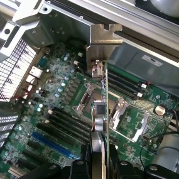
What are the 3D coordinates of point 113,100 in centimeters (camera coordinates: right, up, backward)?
(5.0, -2.4, -34.8)

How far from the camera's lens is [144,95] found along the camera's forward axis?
1.143 ft

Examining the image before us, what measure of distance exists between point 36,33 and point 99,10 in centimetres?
20.5

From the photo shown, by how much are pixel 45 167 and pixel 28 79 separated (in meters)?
0.266

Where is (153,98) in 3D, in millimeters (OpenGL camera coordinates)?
(136, -19, -348)

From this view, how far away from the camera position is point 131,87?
1.141ft

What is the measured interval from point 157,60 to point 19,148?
31.6cm

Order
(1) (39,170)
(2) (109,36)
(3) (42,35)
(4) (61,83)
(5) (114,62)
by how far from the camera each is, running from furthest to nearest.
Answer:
(4) (61,83) > (5) (114,62) > (3) (42,35) > (2) (109,36) > (1) (39,170)

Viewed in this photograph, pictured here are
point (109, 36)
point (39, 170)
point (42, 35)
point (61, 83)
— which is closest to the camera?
point (39, 170)

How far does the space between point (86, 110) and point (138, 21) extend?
0.808 ft

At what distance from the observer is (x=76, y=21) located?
21.9 centimetres

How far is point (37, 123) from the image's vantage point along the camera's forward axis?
1.133ft

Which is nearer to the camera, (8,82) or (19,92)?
(8,82)

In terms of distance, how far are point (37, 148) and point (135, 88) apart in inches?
9.46

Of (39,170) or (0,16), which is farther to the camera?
(0,16)

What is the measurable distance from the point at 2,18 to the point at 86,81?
0.258 metres

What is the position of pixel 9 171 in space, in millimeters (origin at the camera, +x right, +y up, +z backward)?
(-160, -165, -322)

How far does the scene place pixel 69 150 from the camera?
0.338m

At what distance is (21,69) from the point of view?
0.302 metres

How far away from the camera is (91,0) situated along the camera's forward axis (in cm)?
39.9

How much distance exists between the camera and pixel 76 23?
23.1cm

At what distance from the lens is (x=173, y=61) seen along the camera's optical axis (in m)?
0.204
